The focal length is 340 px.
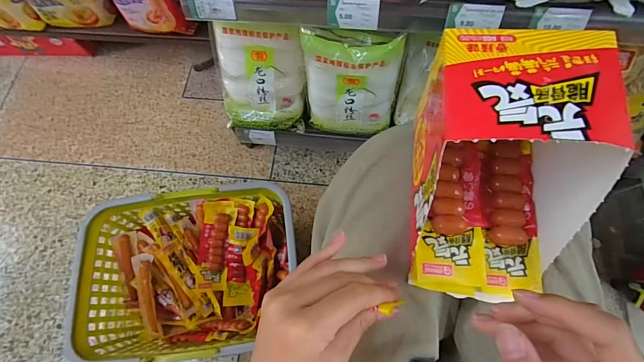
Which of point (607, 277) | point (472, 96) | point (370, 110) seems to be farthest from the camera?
point (607, 277)

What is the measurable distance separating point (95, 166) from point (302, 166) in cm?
56.3

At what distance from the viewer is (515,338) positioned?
175mm

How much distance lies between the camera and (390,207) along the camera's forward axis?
34.5 centimetres

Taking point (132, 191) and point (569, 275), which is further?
point (132, 191)

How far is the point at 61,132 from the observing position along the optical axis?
960 mm

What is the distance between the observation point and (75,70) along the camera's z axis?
1.02 metres

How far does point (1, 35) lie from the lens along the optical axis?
952mm

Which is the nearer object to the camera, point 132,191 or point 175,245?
point 175,245

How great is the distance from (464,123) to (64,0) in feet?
3.14

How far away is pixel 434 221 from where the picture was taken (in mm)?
301

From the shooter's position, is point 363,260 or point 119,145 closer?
point 363,260

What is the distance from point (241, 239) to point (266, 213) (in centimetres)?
6.8

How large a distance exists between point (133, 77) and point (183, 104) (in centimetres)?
18.0

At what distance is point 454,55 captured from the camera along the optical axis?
8.89 inches

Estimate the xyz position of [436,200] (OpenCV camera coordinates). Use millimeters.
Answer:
(105, 18, 306)

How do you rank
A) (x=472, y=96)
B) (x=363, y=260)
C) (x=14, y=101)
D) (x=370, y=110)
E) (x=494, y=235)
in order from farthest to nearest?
(x=14, y=101) → (x=370, y=110) → (x=494, y=235) → (x=363, y=260) → (x=472, y=96)

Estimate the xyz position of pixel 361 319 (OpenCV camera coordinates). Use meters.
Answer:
(0.026, 0.090, 0.217)

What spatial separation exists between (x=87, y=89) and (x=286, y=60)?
2.392 feet

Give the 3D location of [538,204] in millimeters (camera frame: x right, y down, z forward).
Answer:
(199, 22, 305)

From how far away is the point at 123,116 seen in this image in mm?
971

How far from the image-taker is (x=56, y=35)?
3.108 ft

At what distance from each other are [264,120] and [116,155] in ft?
1.64
